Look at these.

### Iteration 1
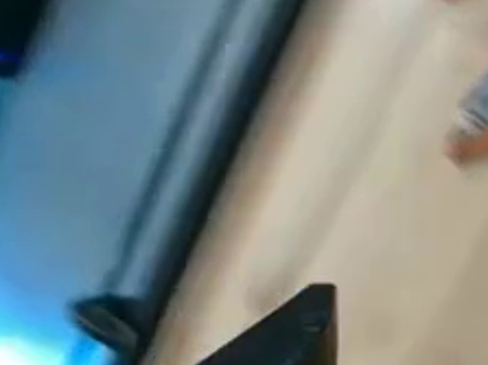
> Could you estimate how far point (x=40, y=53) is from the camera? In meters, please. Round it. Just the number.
3.0
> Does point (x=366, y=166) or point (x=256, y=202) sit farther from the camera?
point (x=256, y=202)
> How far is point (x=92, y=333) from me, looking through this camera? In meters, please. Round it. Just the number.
0.5

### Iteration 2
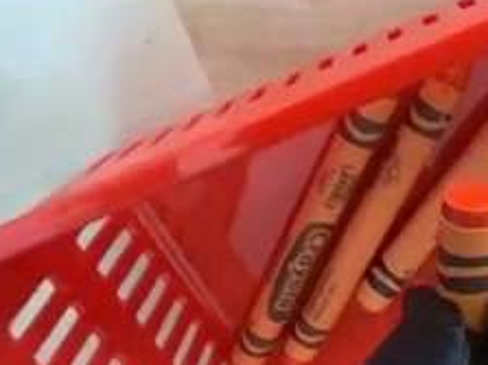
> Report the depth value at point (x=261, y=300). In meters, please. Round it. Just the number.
0.2
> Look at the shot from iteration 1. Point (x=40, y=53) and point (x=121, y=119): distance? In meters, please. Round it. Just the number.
0.7

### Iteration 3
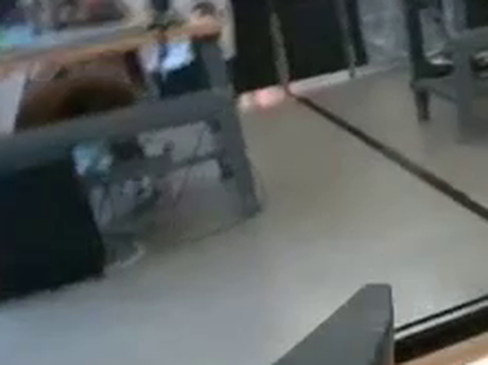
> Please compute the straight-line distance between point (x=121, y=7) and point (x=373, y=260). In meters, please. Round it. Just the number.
1.8
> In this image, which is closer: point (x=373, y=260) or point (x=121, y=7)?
point (x=373, y=260)

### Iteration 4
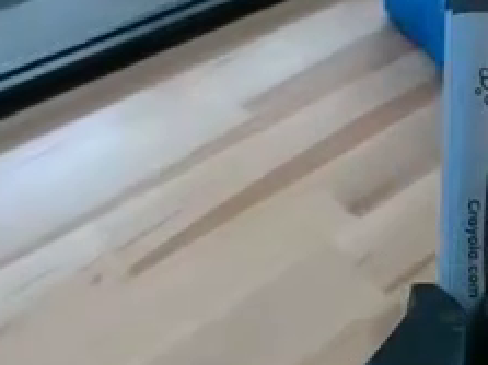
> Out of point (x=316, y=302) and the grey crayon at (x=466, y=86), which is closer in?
grey crayon at (x=466, y=86)
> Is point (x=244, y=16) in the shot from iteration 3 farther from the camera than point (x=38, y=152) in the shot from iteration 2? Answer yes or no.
Yes
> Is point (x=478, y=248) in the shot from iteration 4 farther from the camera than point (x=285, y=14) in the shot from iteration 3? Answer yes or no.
No
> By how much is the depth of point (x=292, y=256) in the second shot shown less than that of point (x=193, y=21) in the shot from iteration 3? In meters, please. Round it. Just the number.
2.9
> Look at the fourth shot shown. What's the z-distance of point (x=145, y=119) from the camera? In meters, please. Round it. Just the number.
0.4
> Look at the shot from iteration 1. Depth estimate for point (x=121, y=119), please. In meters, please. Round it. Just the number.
2.4
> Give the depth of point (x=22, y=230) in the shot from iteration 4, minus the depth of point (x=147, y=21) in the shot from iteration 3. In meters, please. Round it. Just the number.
-2.8
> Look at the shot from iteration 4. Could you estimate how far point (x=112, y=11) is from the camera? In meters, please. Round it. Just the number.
2.0
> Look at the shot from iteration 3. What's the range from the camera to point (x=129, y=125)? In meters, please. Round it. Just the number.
3.2
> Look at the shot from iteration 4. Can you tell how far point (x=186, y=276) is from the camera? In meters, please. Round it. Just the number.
0.4
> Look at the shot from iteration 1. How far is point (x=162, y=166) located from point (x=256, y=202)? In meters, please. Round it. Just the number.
1.8
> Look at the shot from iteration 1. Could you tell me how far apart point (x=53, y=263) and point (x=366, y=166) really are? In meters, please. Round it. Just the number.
2.3
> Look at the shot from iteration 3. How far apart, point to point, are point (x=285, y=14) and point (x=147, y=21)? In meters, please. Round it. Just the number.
1.9
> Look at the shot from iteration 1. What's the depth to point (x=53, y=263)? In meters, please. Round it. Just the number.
2.6
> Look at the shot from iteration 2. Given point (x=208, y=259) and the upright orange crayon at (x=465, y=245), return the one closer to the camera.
upright orange crayon at (x=465, y=245)
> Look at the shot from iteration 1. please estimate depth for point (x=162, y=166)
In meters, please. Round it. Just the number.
2.2
